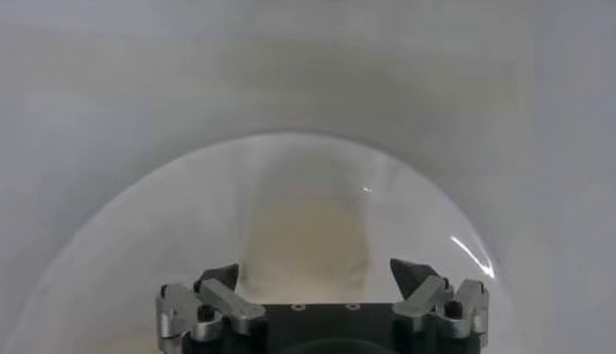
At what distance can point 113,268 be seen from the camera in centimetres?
20.5

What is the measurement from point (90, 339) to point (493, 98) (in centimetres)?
31.8

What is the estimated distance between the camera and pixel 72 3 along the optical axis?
22.5 cm

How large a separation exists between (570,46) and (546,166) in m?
0.105

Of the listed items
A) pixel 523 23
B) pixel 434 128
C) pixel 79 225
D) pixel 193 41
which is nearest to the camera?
pixel 79 225

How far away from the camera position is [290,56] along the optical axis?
256 millimetres

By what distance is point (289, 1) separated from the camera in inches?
10.21

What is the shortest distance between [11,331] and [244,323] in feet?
0.502

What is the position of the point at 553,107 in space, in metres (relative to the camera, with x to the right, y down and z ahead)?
(0.199, -0.056, 0.308)

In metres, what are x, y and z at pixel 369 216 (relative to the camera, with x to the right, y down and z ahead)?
(0.040, 0.026, 0.248)

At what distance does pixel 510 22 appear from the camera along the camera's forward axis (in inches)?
11.97

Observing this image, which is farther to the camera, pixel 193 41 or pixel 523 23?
pixel 523 23

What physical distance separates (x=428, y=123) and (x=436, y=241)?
0.282ft

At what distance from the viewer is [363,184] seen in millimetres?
242

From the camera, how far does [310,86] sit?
0.258 m

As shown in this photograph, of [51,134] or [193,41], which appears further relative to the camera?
[193,41]

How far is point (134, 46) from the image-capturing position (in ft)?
0.760
